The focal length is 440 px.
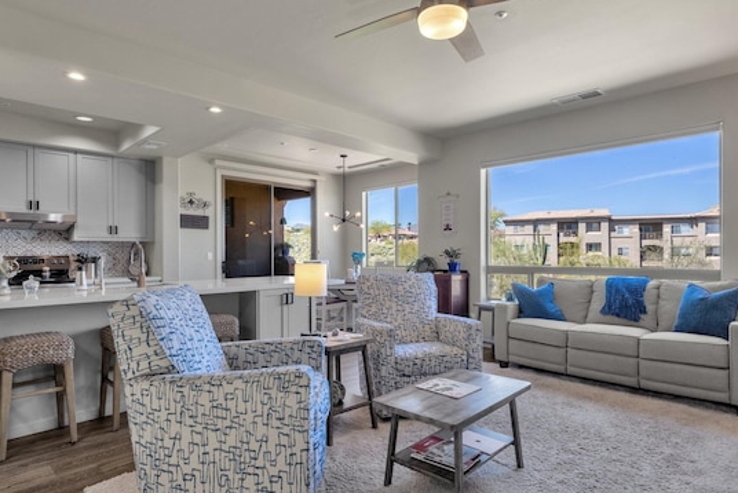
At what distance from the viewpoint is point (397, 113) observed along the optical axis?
4914 mm

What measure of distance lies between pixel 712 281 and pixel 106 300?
16.5 feet

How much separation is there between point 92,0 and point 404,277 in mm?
2864

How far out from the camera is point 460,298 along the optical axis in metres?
5.59

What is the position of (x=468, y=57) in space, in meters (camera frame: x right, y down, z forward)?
(0.64, -1.20, 2.78)

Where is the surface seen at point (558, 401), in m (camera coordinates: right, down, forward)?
(1.48, 1.21, 3.38)

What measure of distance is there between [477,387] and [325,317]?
3.54m

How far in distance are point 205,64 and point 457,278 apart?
3680 millimetres

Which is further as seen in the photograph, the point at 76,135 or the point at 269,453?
the point at 76,135

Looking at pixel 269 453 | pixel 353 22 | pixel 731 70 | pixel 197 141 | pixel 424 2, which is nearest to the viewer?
pixel 269 453

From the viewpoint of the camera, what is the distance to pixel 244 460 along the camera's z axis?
72.7 inches

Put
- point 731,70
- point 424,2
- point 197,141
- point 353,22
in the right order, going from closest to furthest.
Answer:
1. point 424,2
2. point 353,22
3. point 731,70
4. point 197,141

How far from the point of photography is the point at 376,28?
7.95 feet

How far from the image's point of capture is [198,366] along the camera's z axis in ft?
6.79

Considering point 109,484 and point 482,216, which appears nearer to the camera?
point 109,484

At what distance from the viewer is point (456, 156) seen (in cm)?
589

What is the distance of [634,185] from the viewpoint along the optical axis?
4.57 metres

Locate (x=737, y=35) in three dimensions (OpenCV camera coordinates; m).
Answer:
(2.66, -1.52, 3.14)

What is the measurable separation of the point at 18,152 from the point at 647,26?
20.7 feet

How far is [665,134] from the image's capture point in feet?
13.9

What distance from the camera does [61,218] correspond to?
17.3 ft

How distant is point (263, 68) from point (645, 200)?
3956 millimetres

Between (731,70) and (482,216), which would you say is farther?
(482,216)
